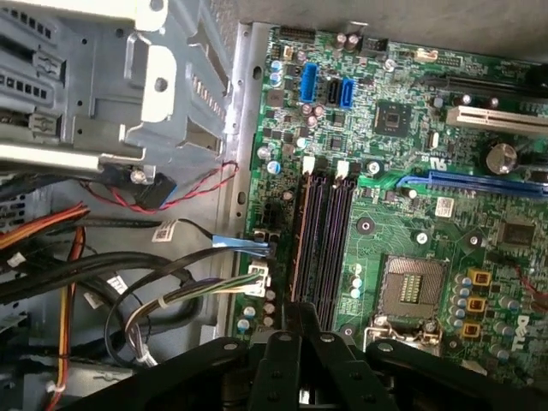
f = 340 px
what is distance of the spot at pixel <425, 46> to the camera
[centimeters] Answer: 21.5cm.
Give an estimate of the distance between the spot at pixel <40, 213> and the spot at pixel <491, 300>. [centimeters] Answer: 32.3cm.
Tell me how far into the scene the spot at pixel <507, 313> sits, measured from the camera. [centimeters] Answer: 23.5cm.
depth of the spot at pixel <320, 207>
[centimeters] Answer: 22.1cm.
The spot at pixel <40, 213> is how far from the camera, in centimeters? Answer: 23.7cm.
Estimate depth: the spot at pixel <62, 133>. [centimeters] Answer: 22.6cm.
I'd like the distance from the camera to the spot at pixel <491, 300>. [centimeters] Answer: 23.5cm.
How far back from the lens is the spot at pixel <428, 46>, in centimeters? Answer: 21.5cm.
